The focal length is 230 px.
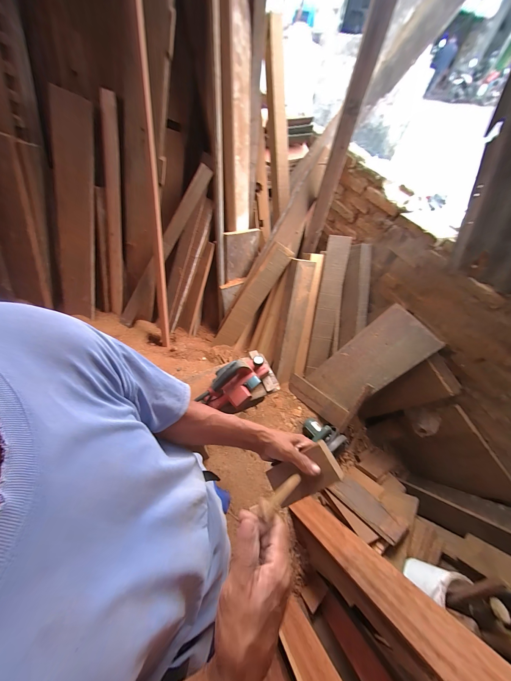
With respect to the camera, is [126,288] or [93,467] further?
[126,288]

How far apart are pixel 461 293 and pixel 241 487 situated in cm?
130.7

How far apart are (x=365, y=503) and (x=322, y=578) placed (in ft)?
1.187

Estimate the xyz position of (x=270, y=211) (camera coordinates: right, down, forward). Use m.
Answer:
(0.094, -0.791, 1.434)

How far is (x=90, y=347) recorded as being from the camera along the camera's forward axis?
238 mm

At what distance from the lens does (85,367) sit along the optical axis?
230mm

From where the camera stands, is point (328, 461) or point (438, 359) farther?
point (438, 359)

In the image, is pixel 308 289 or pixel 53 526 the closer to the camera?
pixel 53 526

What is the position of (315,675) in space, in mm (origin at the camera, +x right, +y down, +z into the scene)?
(171, 960, 668)

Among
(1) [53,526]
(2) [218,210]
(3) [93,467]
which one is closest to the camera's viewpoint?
(1) [53,526]

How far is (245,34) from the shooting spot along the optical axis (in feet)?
2.437

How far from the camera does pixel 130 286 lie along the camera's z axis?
46.69 inches

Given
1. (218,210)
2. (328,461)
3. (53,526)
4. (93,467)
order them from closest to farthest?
1. (53,526)
2. (93,467)
3. (328,461)
4. (218,210)

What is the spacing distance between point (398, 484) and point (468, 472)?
1.032 ft

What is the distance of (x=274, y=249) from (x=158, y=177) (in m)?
0.575

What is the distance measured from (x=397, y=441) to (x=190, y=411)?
4.384ft

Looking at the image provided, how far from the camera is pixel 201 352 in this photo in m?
1.380

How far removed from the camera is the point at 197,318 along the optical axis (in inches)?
55.43

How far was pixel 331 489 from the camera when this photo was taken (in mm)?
1154

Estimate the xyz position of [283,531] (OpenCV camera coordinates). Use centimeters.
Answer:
(3.5, 23.9, 29.1)

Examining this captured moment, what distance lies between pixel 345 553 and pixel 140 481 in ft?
2.880

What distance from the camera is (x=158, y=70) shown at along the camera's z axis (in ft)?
2.289

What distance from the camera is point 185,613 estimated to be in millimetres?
310
